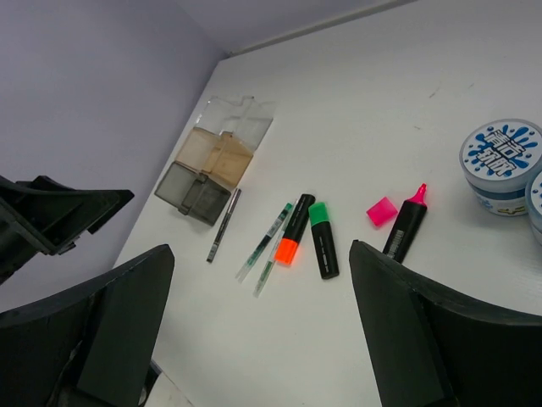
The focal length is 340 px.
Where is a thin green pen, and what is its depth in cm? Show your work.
Location: (247, 266)
Endpoints: (237, 280), (291, 205)
Size in the image = √((291 − 237)² + (280 − 205)²) = 92 px
True size ≈ 14.3 cm
Depth = focal length × true size / size in the image = 340 × 14.3 / 92 = 52.8 cm
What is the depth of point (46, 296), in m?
0.756
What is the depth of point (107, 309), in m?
0.090
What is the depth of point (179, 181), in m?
0.717
